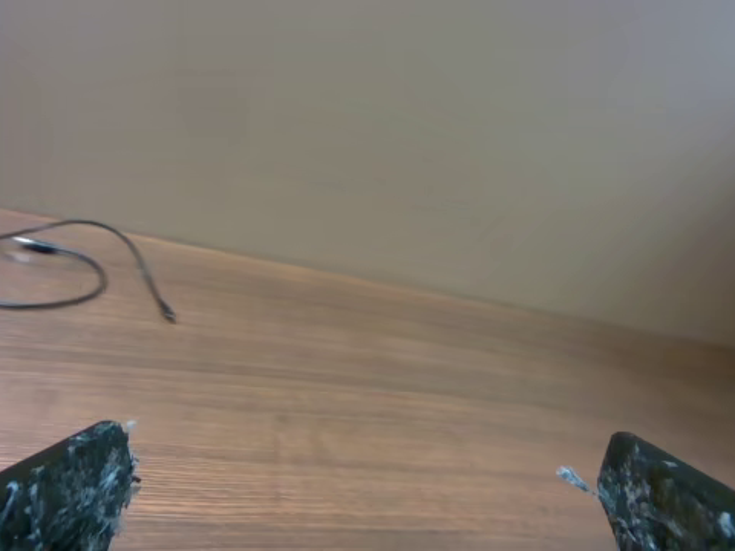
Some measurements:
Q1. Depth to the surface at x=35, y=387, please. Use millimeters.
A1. Approximately 361 millimeters.

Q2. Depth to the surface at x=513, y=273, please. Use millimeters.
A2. Approximately 741 millimeters.

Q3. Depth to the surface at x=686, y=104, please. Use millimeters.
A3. Approximately 656 millimeters.

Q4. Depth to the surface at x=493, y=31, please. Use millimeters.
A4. Approximately 568 millimeters.

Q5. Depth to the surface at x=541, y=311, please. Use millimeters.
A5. Approximately 786 millimeters.

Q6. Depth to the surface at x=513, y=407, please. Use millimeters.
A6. Approximately 532 millimeters.

